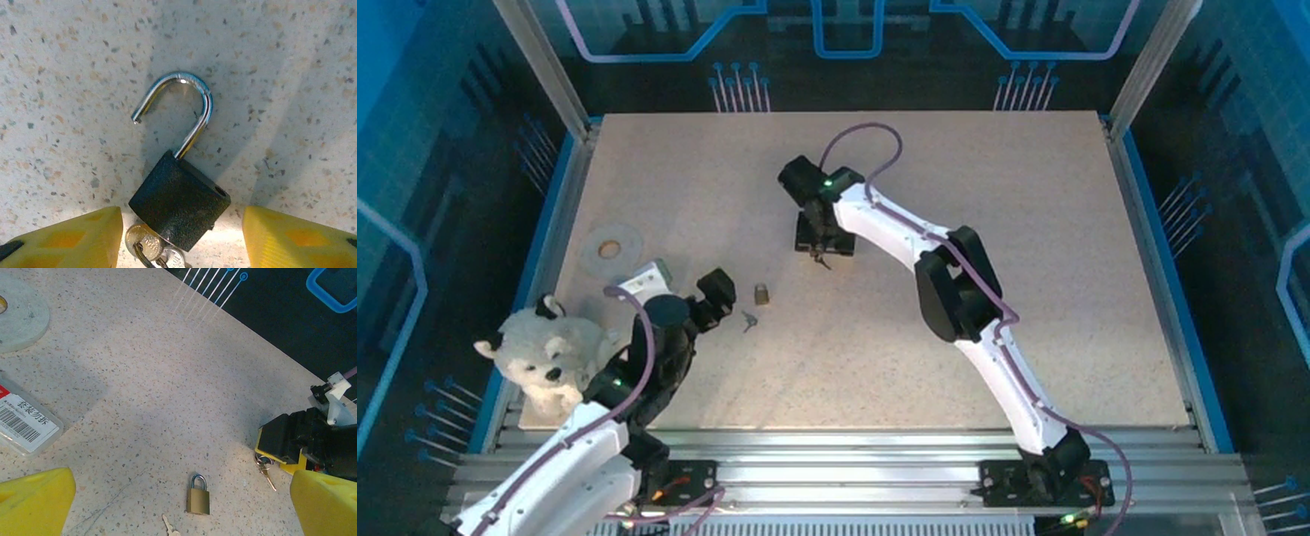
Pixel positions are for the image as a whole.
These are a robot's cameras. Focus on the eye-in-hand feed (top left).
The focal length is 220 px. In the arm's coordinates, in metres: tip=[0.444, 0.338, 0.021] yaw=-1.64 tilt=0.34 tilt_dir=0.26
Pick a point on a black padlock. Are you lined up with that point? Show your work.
Black padlock: at (178, 207)
Going straight down, the gripper lands at: (182, 217)
Gap right in the image ~ -0.001 m
Gap up in the image ~ 0.008 m
Image right, in the arm's axes = (cos(yaw), sin(yaw)) = (cos(-1.64), sin(-1.64)) = (-0.069, -0.998)
Image up, in the arm's axes = (-sin(yaw), cos(yaw)) = (0.998, -0.069)
Move = gap right * image right + gap up * image up = -0.001 * (-0.069, -0.998) + 0.008 * (0.998, -0.069) = (0.008, 0.000) m
Goal = tip + move = (0.444, 0.338) + (0.008, 0.000) = (0.452, 0.338) m
Distance to move = sqrt(0.008**2 + 0.000**2) = 0.008 m
Lined up (within 0.02 m)? 0.008 < 0.02, so yes
